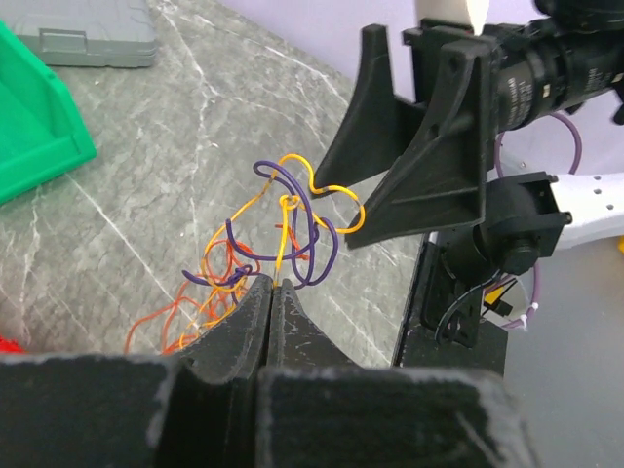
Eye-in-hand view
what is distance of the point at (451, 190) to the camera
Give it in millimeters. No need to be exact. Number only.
244
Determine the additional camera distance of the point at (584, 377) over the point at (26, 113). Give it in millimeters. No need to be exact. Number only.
102
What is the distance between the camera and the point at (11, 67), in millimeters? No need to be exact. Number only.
388
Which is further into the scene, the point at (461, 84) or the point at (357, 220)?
point at (357, 220)
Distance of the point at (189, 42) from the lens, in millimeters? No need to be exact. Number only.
567
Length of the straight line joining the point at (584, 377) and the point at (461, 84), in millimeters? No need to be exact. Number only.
477
